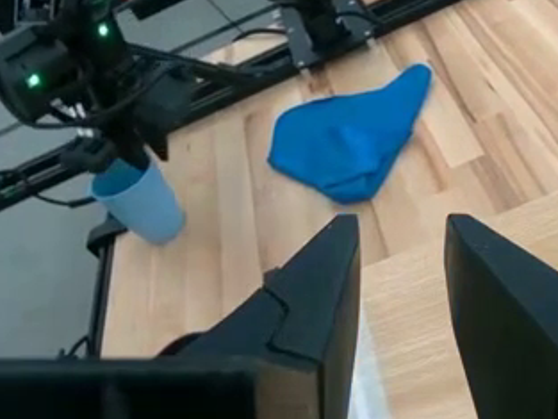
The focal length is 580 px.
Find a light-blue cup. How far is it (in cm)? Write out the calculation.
Pixel: (132, 189)
Opposite edges: (120, 222), (163, 176)
Span in pixels = sqrt((163 - 120)^2 + (222 - 176)^2) = 63 px
Physical span ≈ 7.3 cm
Depth = focal length * physical span / span in pixels = 580 * 7.3 / 63 = 67.2 cm
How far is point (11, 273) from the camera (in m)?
2.17
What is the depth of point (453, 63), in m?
0.77
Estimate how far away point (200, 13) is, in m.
2.93
